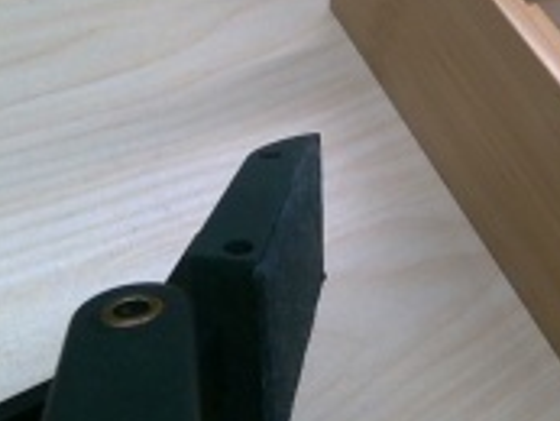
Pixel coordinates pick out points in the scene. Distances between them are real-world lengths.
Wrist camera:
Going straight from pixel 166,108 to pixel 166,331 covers 18.1 cm.
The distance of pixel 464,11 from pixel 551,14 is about 2.7 cm.
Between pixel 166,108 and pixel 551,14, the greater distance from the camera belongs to pixel 166,108.
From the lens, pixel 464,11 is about 19.4 cm away.
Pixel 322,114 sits 24.8 cm from the camera.
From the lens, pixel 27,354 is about 20.0 cm away.
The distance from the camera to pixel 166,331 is 7.1 cm.
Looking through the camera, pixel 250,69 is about 25.6 cm away.
